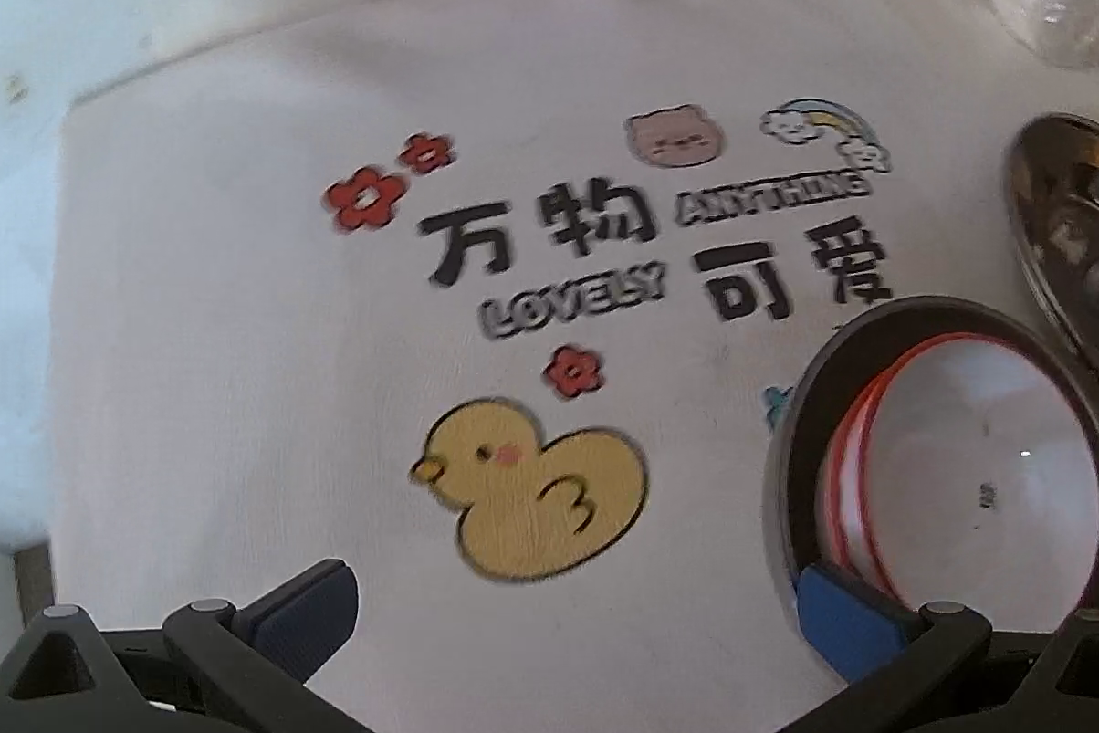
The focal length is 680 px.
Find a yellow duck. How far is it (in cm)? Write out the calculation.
Pixel: (541, 510)
Opposite edges: (415, 465), (630, 526)
Size in the image = sqrt((630 - 415)**2 + (526 - 465)**2) = 223 px
Actual size ~ 7.1 cm
Depth = focal length * actual size / size in the image = 680 * 7.1 / 223 = 21.7 cm
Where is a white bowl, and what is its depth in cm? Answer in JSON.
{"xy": [978, 474], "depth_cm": 18.1}
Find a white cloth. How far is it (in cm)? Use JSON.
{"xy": [257, 366], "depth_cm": 22.3}
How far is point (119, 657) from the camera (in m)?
0.077
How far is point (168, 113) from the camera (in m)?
0.260
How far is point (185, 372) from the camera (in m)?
0.221
